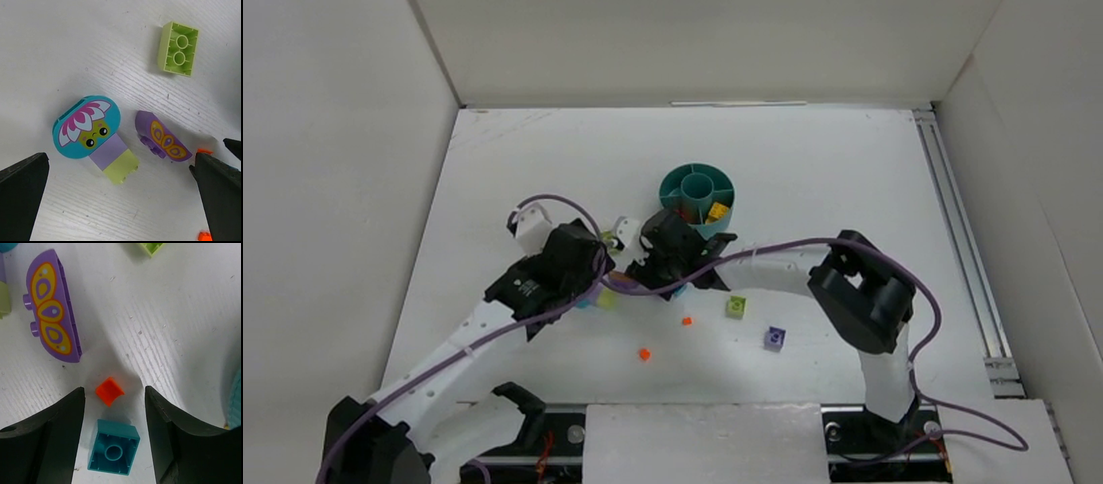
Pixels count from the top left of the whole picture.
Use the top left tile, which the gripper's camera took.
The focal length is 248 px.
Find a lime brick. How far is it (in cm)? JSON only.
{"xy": [180, 48], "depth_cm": 24.1}
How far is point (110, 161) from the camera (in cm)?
22.3
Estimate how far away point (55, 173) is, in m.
0.239
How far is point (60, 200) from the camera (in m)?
0.244
